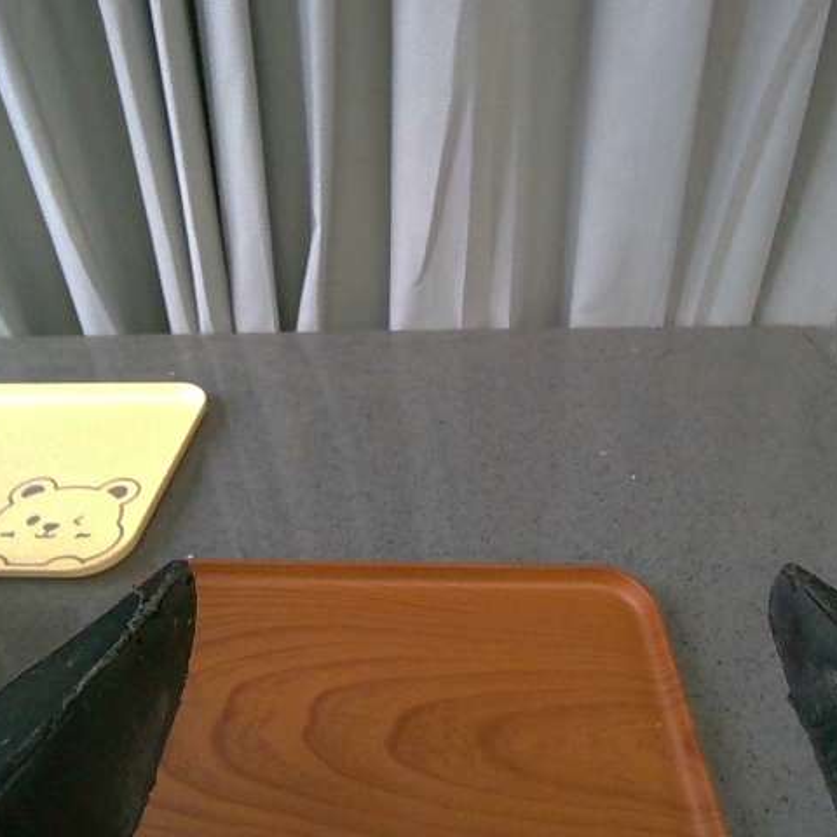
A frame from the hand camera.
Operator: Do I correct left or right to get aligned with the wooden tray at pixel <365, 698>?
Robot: left
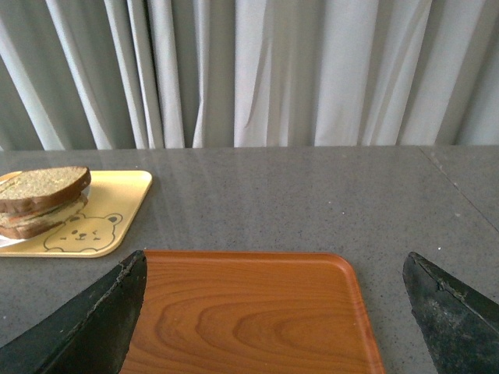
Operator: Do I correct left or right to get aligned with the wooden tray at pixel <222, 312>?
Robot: left
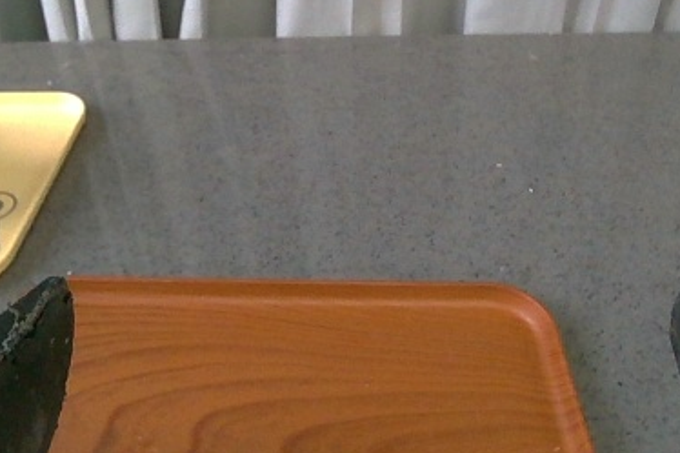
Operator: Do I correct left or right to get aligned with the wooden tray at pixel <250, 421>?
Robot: left
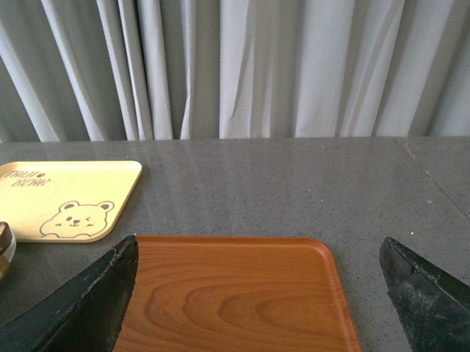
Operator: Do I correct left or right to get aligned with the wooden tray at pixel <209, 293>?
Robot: left
